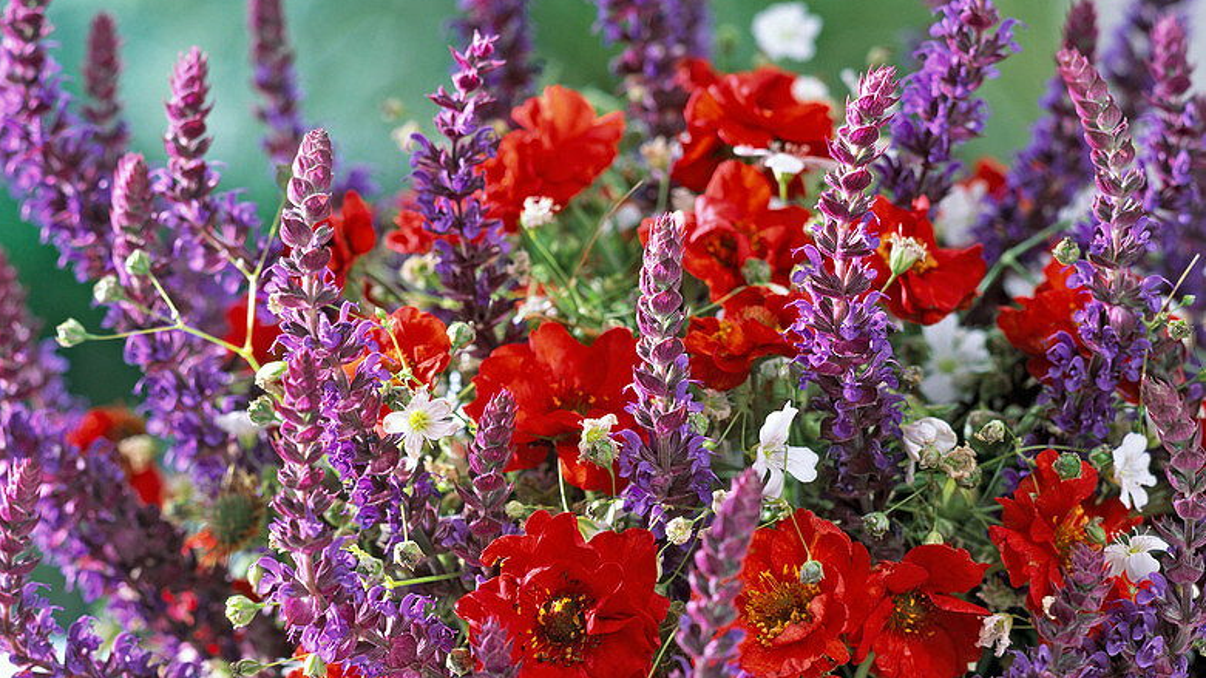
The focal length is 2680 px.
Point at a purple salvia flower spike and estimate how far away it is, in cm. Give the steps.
Position in the image: (850, 306)
Opposite edges: (853, 507), (863, 74)
Apparent size = sqrt((863 - 853)**2 + (507 - 74)**2) = 433 px
Actual size ~ 8.2 cm
Depth = focal length * actual size / apparent size = 2680 * 8.2 / 433 = 50.8 cm
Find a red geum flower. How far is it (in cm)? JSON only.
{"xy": [573, 610], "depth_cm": 50.0}
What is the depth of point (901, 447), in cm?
54.2
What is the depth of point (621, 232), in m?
0.636
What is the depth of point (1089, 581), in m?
0.500
